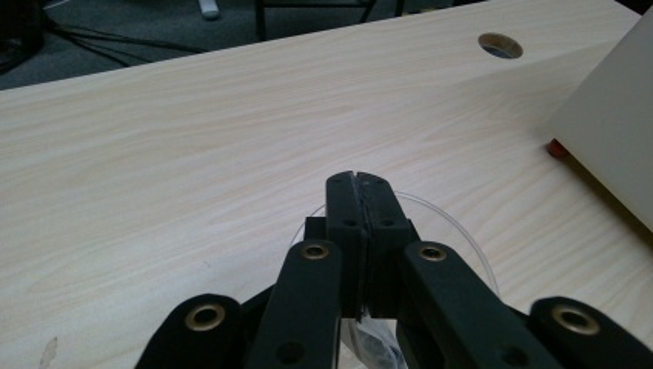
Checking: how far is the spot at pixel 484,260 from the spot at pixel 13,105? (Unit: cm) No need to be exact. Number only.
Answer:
36
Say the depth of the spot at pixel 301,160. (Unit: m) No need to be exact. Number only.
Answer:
0.25
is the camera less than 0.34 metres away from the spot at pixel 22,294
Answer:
Yes.
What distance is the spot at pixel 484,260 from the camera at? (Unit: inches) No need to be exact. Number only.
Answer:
8
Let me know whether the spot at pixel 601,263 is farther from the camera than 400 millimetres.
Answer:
No.
